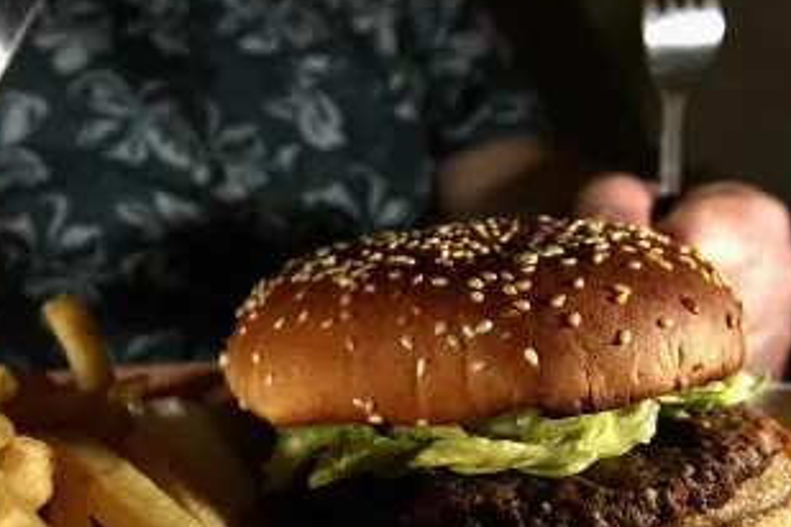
Question: How big is the burger top bun located at (x=482, y=326) along its longest side?
Answer: approximately 10.7 cm

Question: what is distance of the burger top bun located at (x=482, y=326) to the camera
Answer: approximately 39.3 cm

Question: Please tell me the depth of the beef patty as seen from the camera.
Answer: approximately 39.2 cm

Question: Work out how far the hamburger is from the camera's viewpoint.
Answer: approximately 39.8 cm

